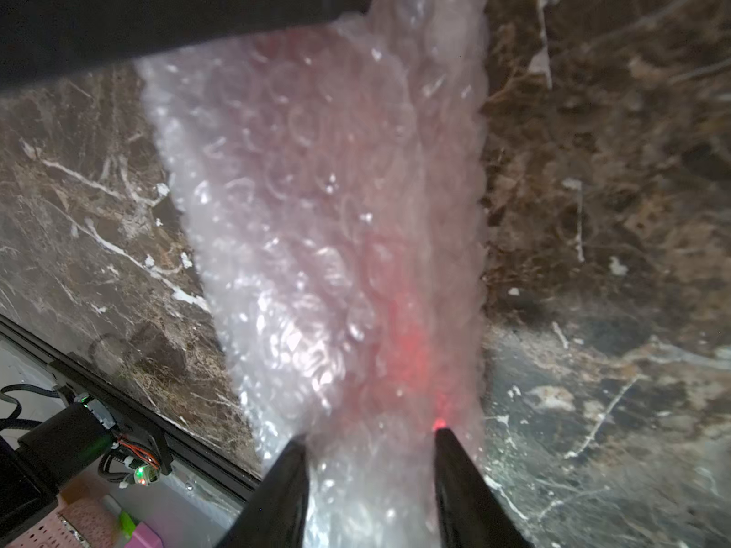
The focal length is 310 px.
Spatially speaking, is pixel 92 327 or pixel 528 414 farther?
pixel 92 327

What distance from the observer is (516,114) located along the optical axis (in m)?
0.087

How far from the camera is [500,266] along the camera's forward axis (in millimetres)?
106

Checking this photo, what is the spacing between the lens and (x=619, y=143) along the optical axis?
0.262 feet

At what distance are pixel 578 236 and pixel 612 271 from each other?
0.014 meters

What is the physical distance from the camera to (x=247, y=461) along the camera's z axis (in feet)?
0.863

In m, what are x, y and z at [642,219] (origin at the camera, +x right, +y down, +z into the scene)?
(0.077, -0.014, 0.084)

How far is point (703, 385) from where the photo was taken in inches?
3.66

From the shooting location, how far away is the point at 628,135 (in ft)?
0.258

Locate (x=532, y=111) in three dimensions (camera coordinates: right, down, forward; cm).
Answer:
(4.7, -4.3, 8.5)

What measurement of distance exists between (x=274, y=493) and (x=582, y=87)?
120 mm

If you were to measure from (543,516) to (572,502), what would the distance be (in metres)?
0.018

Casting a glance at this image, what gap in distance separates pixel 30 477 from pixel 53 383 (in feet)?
0.544

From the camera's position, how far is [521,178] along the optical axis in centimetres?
9.3

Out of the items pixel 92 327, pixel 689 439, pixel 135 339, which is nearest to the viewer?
pixel 689 439

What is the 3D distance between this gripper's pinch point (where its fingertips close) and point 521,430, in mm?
72

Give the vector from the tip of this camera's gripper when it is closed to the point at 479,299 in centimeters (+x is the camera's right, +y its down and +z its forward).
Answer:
(4.0, -4.1, 1.8)

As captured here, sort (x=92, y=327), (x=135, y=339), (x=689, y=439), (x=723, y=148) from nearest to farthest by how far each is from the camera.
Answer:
(x=723, y=148), (x=689, y=439), (x=135, y=339), (x=92, y=327)

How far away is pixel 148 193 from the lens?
17.8cm

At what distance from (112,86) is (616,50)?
20.9 centimetres

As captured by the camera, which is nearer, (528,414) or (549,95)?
(549,95)

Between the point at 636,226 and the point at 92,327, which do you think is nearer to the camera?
the point at 636,226

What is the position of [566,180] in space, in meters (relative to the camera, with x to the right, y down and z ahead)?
(0.059, -0.025, 0.088)

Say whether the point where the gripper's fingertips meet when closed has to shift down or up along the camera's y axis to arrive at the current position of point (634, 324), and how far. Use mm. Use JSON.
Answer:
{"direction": "up", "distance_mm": 35}

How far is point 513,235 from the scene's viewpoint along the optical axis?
0.329 feet

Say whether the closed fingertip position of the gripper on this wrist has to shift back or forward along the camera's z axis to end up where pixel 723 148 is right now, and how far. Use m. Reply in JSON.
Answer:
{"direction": "back", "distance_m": 0.024}

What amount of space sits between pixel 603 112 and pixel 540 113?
0.58 inches
